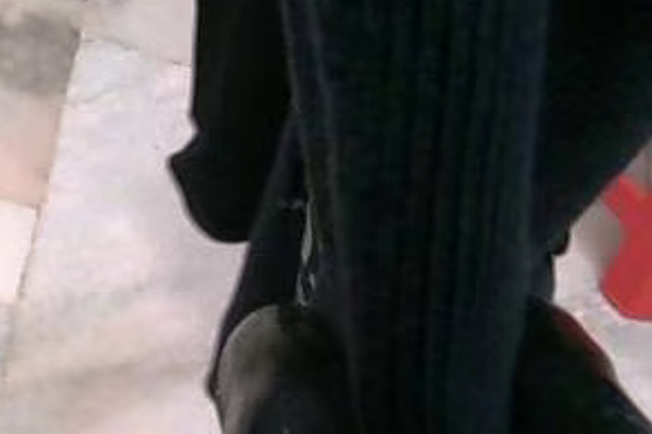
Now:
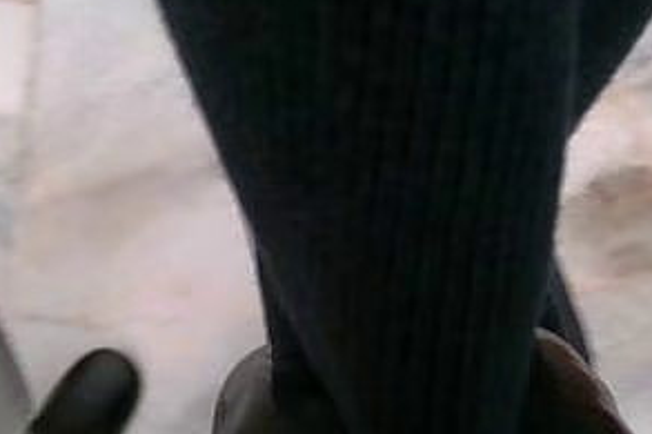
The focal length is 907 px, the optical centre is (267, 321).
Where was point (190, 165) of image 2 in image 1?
[159, 364]
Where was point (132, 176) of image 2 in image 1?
[107, 369]
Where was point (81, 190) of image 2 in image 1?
[58, 376]
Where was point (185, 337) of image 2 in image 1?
out of view
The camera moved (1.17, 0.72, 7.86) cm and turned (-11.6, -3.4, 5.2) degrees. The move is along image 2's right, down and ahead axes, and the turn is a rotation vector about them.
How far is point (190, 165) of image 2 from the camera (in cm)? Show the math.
Same point in image 1: (159, 364)
Lens distortion: small
Without the rotation = (159, 364) rotated by (11.6, 3.4, -5.2) degrees = (209, 187)
Parallax in y = 187 - 165 = 22 px
Pixels from centre = 187 - 321 = -134 px
Depth = (focal length × move down - pixels from centre × move ahead) / parallax = (907 × 0.72 - (-134) × 7.86) / 22 = (653.04 - (-1053.24)) / 22 = 1706.28 / 22 = 77.6 cm
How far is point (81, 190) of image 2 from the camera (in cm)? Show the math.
Same point in image 1: (58, 376)
Lens distortion: small
Without the rotation = (58, 376) rotated by (11.6, 3.4, -5.2) degrees = (110, 208)
Parallax in x = 110 - 81 = 29 px
Pixels from centre = 110 - 267 = -157 px
Depth = (focal length × move right - pixels from centre × move ahead) / parallax = (907 × 1.17 - (-157) × 7.86) / 29 = (1061.19 - (-1234.02)) / 29 = 2295.21 / 29 = 79.1 cm
